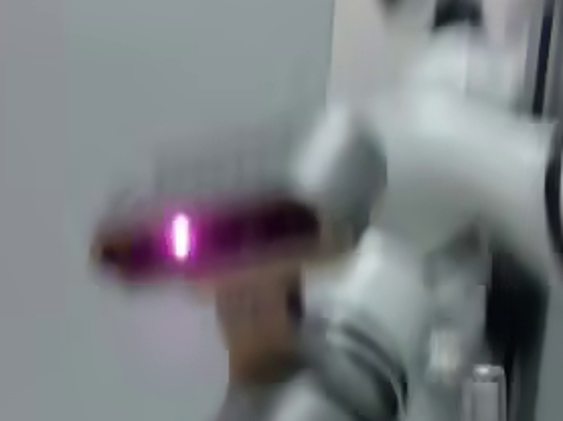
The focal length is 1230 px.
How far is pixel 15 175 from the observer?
2.428 feet

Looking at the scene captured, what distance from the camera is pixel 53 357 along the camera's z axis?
75.1 cm

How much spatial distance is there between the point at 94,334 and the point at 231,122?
0.156 m

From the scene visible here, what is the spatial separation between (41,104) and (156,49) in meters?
0.077

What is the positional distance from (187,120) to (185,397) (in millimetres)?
172

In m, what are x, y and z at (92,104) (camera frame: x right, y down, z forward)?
(-0.114, -0.064, 0.740)

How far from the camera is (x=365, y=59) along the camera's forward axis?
2.435 metres

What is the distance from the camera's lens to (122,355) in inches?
29.68

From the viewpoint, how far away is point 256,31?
2.438 feet

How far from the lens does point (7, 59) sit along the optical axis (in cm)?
73.3

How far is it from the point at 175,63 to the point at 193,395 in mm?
204

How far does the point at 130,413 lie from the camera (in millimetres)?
757

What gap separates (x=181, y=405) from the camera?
75.9cm

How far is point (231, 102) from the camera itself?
74.6 cm

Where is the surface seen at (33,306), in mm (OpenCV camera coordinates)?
(-152, 59, 748)

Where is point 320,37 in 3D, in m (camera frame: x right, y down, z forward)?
(0.023, -0.103, 0.746)
